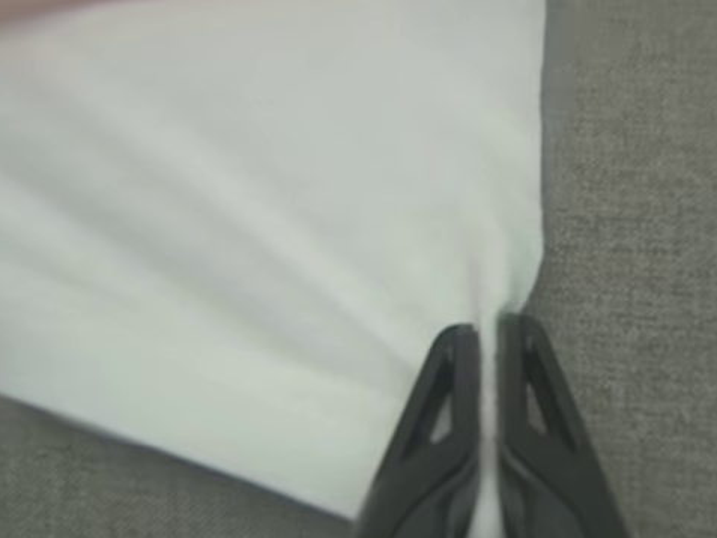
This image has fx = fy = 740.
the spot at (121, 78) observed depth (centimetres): 15.3
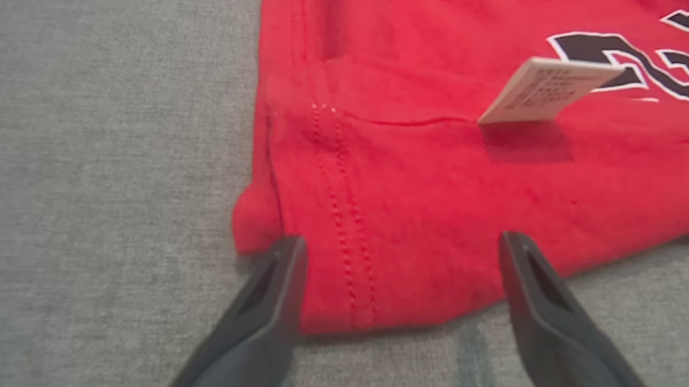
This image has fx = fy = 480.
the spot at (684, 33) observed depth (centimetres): 21.8
